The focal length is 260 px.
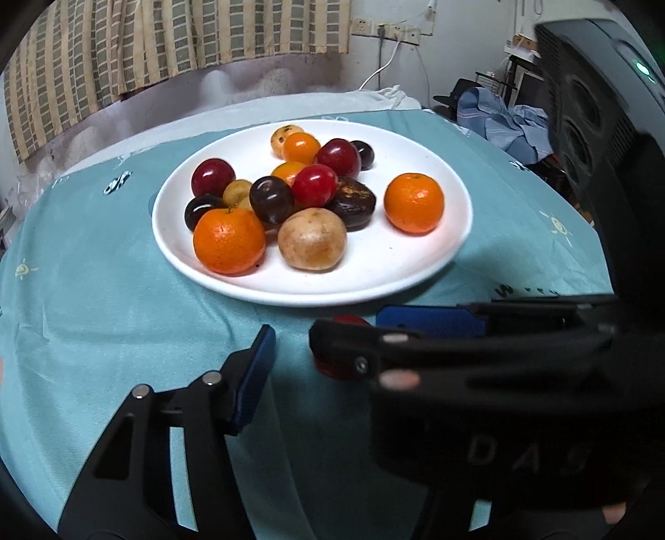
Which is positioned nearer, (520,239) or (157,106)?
(520,239)

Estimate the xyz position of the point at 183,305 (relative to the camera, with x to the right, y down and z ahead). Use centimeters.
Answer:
(-9.4, 2.7, 14.0)

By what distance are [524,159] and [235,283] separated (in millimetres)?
968

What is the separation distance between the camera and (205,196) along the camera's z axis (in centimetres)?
16.2

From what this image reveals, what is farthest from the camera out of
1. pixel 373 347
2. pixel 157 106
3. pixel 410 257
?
pixel 157 106

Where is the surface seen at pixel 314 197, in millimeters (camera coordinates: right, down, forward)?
(-11, -41, 152)

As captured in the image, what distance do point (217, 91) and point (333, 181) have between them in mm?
919

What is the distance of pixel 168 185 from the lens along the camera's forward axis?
176 millimetres

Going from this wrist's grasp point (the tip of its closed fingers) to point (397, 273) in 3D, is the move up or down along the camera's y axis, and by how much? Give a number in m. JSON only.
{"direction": "up", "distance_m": 0.029}

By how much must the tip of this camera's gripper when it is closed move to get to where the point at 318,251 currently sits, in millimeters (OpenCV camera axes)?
(-7, -41, 10)

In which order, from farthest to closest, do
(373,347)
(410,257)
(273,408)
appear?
(410,257), (273,408), (373,347)

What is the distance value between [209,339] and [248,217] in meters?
0.073

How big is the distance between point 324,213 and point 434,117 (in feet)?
1.131

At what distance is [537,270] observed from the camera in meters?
0.160

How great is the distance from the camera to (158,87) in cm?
59.8

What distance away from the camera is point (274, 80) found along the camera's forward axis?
0.777 metres

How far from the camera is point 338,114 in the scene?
36.1 centimetres

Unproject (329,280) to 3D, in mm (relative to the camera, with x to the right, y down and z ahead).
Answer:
(-1, 10, 151)

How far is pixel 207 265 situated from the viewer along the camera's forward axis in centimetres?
13.2

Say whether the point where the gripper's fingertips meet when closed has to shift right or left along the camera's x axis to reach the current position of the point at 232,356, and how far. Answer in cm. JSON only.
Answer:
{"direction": "left", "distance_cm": 4.0}

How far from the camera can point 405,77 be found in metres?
0.905

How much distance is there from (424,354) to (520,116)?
1.291 metres

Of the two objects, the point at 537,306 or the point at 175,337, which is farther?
the point at 175,337

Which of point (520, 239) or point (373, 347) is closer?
point (373, 347)

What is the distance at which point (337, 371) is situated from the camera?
4.42 inches

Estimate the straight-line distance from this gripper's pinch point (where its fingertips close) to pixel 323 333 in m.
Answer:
0.033

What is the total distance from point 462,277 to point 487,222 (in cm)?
7.9
